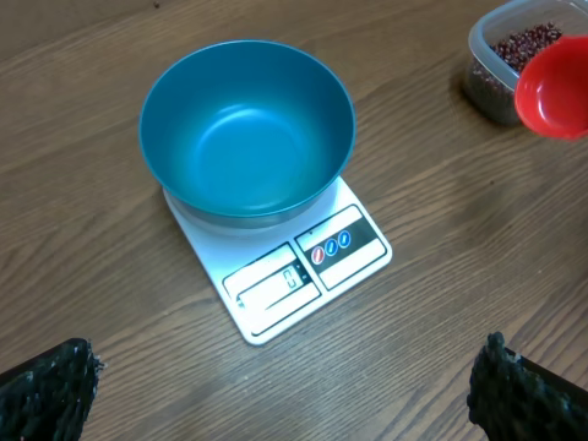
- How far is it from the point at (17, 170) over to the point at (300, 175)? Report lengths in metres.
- It's about 0.289 meters.
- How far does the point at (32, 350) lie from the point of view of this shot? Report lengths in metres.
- Its depth is about 0.326 meters.
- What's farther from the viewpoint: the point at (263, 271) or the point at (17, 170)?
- That's the point at (17, 170).
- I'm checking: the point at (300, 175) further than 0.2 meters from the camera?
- Yes.
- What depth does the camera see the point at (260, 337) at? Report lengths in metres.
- Its depth is about 0.326 meters.
